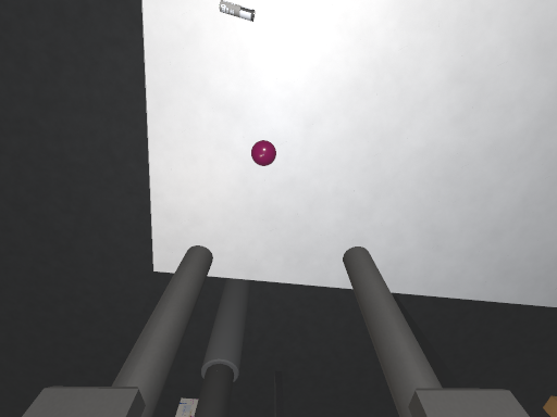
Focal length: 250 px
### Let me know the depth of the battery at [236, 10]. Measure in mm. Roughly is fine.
363 mm.

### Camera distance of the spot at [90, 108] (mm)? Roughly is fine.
1217 mm.

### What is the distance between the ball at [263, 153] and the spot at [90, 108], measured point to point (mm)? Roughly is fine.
1270 mm.

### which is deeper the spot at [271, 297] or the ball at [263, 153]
The spot at [271, 297].

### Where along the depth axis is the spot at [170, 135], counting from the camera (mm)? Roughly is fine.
431 mm.

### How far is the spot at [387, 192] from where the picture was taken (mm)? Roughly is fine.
477 mm.

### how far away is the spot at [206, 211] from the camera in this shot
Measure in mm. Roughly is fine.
479 mm.

